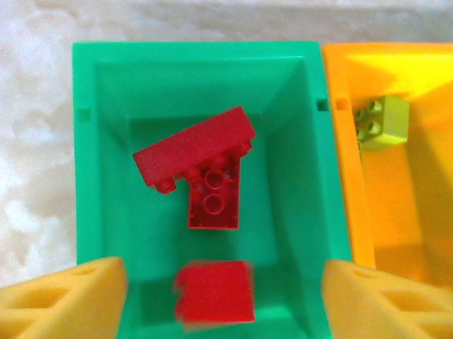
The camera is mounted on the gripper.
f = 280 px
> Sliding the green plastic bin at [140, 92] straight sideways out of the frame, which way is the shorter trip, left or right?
Left
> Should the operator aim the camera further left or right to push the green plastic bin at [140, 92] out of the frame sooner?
Right
